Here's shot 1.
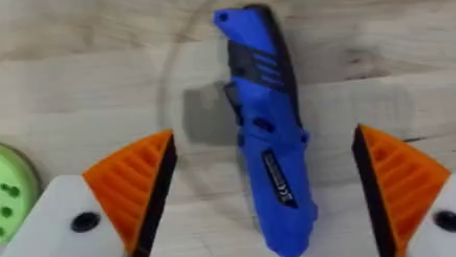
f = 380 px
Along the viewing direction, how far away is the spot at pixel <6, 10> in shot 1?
About 317 millimetres.
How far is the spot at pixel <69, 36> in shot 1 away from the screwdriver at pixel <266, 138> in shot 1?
About 180 millimetres.
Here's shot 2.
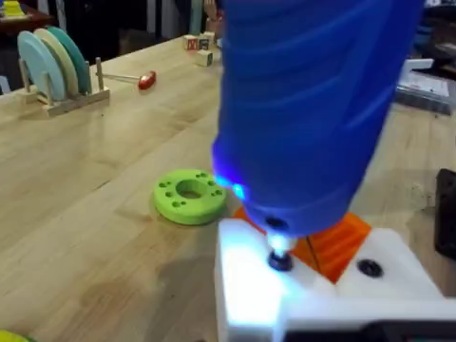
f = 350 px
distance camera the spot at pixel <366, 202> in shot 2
About 481 millimetres.
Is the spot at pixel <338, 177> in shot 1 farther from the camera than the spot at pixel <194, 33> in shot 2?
No.
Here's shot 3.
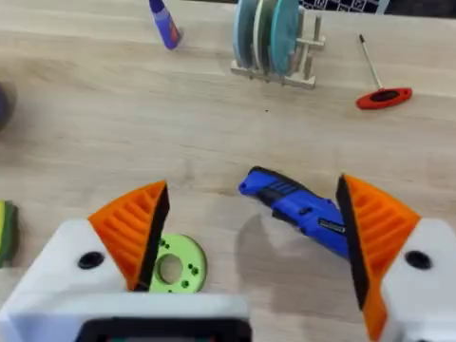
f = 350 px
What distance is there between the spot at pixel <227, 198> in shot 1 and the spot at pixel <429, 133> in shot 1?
About 185 millimetres.
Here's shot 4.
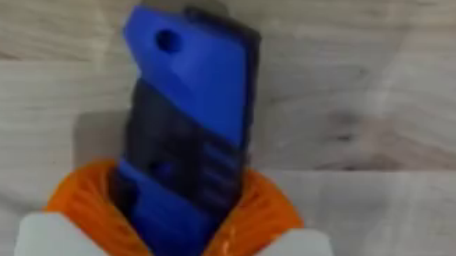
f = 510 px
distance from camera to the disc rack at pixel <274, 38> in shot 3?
About 433 millimetres.
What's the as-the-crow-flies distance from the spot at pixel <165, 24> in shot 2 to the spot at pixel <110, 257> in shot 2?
About 3069 millimetres.
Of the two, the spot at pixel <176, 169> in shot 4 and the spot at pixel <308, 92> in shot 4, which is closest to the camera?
The spot at pixel <176, 169> in shot 4.
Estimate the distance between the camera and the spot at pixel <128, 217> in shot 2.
About 391 millimetres.
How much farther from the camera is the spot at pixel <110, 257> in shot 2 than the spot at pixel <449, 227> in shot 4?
99 millimetres.
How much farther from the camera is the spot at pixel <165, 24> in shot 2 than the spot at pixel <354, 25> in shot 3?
2512 millimetres.
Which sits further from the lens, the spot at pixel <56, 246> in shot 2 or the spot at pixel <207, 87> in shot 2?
The spot at pixel <207, 87> in shot 2.
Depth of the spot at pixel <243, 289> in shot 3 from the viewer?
About 449 millimetres.
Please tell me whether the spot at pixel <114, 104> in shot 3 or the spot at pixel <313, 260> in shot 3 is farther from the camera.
The spot at pixel <114, 104> in shot 3.
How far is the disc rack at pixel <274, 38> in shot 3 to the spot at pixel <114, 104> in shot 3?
About 268 millimetres.
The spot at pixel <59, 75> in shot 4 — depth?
About 182 millimetres.
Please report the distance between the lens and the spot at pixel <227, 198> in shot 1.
About 339 millimetres.
